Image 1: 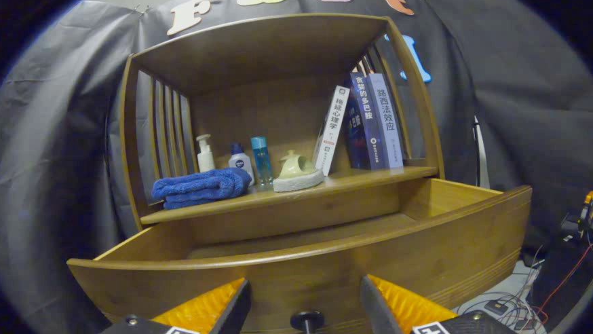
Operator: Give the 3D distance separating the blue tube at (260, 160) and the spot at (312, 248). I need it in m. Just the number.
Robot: 0.452
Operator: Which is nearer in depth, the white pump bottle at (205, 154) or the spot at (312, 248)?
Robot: spot at (312, 248)
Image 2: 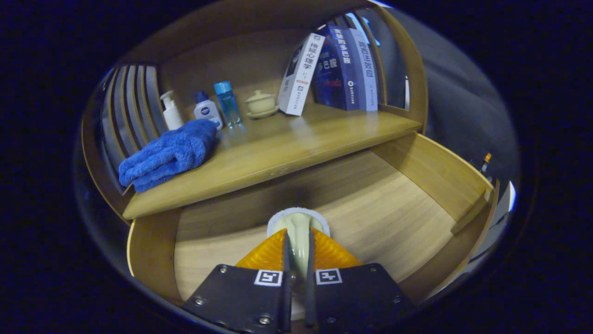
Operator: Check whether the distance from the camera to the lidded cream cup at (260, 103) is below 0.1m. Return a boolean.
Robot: False
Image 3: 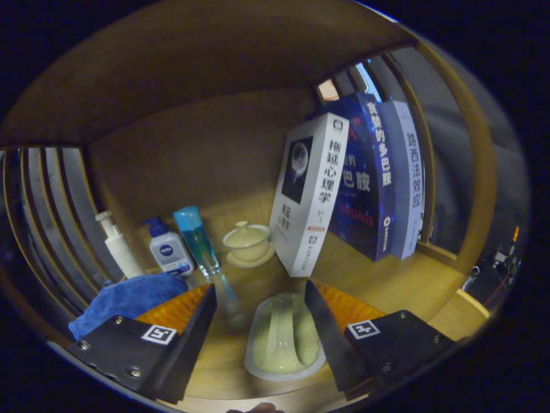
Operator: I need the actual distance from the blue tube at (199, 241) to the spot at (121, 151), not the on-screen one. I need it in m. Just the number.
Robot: 0.267
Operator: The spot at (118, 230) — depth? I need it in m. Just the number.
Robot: 0.240
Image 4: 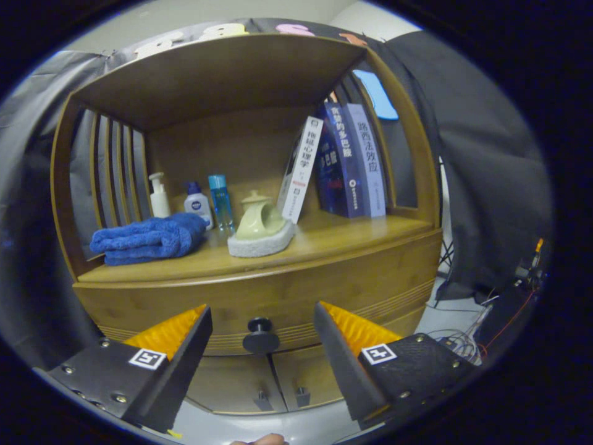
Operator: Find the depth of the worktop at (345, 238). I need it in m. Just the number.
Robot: 0.255
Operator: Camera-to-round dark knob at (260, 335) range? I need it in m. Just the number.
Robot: 0.166
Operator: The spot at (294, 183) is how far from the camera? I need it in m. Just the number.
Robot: 0.377
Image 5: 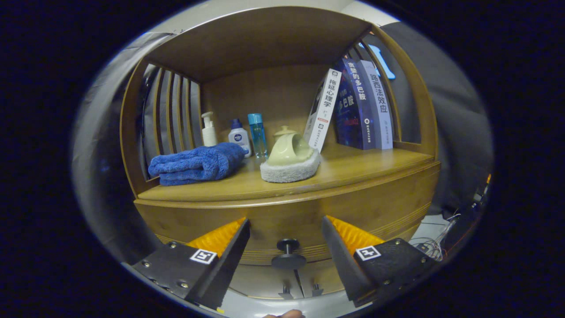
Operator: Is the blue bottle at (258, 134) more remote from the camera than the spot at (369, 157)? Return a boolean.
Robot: True
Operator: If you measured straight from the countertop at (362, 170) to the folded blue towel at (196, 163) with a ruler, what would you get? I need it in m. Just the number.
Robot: 0.239
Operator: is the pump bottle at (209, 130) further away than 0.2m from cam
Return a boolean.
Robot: True
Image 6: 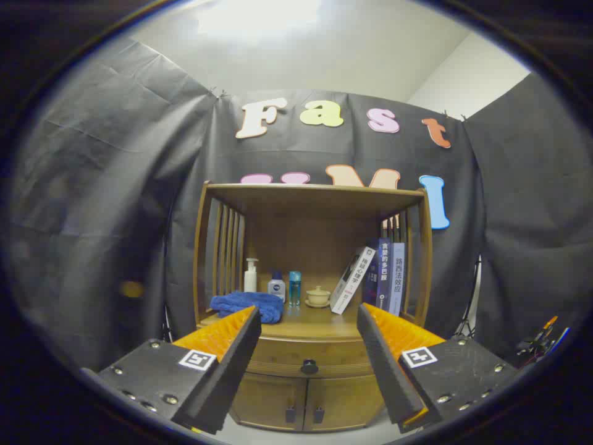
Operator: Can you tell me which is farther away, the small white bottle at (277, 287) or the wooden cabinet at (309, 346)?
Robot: small white bottle
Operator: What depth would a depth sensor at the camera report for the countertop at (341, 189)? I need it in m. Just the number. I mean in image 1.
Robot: 0.323
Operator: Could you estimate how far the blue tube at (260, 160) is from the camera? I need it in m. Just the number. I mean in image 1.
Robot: 0.576
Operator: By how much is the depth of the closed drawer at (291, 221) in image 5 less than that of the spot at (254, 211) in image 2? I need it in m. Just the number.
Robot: 0.097
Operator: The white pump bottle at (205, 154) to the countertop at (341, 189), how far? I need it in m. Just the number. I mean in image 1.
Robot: 0.409
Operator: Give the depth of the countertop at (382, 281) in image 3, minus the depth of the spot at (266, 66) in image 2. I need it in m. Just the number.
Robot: -0.129
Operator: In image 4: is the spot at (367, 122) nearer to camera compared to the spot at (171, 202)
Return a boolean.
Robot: True
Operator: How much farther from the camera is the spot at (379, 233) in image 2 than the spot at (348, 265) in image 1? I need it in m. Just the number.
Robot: 0.035
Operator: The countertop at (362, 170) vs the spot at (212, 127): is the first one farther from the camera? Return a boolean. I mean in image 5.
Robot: False
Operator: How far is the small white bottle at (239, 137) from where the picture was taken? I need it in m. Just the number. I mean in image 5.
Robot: 0.404
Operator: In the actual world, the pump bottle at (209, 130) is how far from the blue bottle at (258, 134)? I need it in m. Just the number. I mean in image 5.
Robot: 0.157
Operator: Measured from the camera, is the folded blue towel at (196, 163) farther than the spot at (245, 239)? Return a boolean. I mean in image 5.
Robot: True
